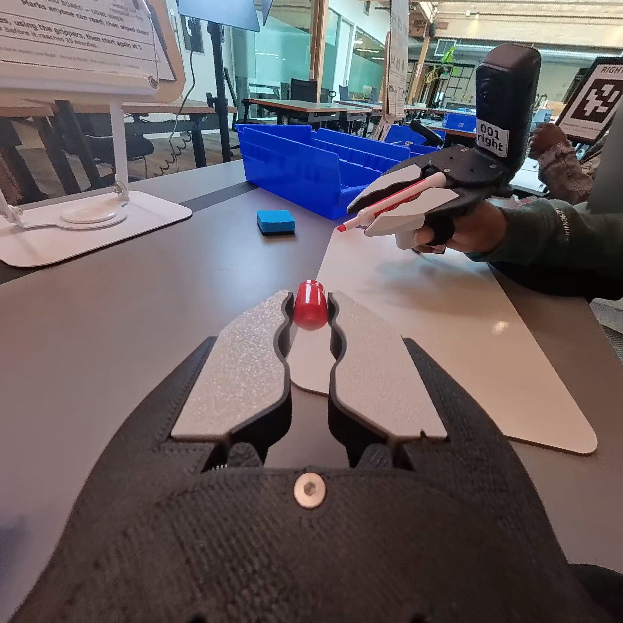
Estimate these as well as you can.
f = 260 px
The blue bin at x=303, y=168 lies at a distance from the red cap at x=309, y=305 of about 39.7 cm.
Between the point at x=27, y=238 and the blue bin at x=303, y=168, the one lying at greater depth is the blue bin at x=303, y=168.
When the red cap at x=309, y=305 and the point at x=286, y=148 are compared by camera distance, the farther is the point at x=286, y=148.
Going straight from the point at x=27, y=238 to the white whiteboard at x=438, y=337 covers 47.8 cm.
In this image, the depth of the point at x=465, y=240 is roughly 30.2 cm.
